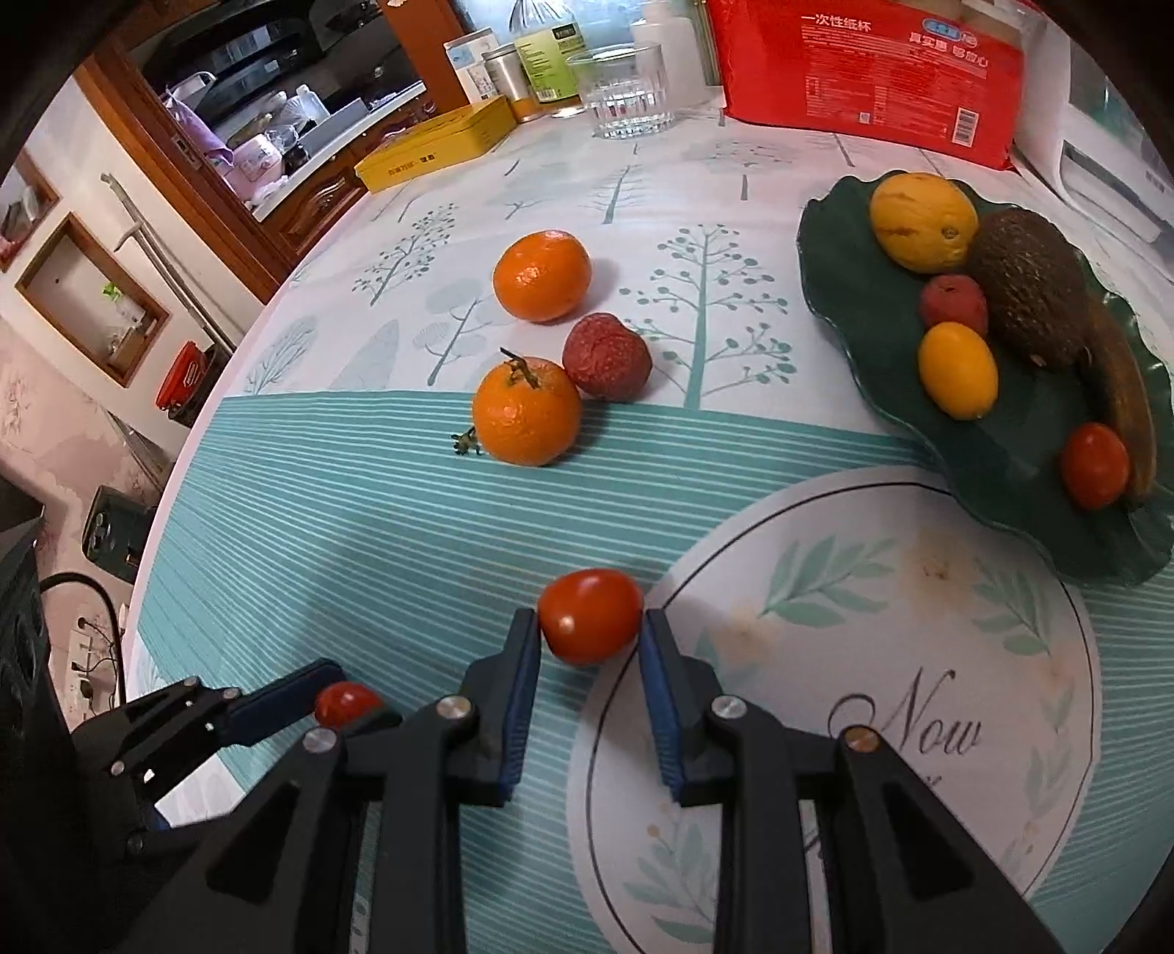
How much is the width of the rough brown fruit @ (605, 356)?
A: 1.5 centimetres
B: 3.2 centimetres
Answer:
B: 3.2 centimetres
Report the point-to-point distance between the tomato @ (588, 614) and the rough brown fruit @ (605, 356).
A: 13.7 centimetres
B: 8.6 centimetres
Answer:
B: 8.6 centimetres
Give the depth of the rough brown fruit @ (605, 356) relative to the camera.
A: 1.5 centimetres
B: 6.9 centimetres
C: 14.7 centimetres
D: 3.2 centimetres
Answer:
C: 14.7 centimetres
